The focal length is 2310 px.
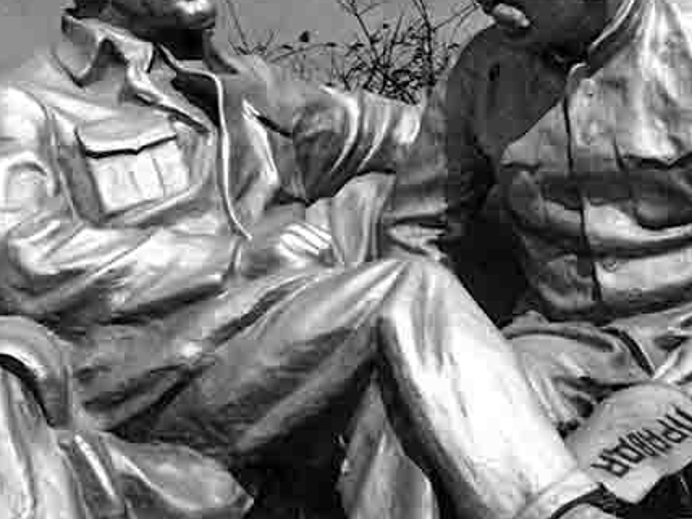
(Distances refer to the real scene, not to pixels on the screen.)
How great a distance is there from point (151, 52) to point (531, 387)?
144 cm

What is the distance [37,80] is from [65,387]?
3.23ft

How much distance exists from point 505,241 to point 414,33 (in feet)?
13.4

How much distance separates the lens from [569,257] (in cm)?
500

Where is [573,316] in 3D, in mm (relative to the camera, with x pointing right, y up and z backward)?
(491, -122, -4993)

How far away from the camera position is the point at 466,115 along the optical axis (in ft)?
16.9

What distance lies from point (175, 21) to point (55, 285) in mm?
839

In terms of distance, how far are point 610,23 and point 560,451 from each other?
1109 mm

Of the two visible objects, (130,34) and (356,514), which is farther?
(130,34)

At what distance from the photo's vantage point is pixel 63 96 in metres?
5.20

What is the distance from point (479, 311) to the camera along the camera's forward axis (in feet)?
14.5

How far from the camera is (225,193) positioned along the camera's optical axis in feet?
16.8

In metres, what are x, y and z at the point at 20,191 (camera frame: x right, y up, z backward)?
(-0.68, 0.14, -4.88)

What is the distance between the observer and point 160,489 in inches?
178

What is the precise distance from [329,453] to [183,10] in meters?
1.20

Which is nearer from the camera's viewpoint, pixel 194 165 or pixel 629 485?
pixel 629 485

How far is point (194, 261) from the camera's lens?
15.6 feet

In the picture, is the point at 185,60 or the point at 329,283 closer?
the point at 329,283

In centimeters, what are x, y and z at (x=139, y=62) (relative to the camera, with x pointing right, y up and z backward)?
(-47, 45, -528)

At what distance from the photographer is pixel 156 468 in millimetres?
4574

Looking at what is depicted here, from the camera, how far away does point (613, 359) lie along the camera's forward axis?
472 cm
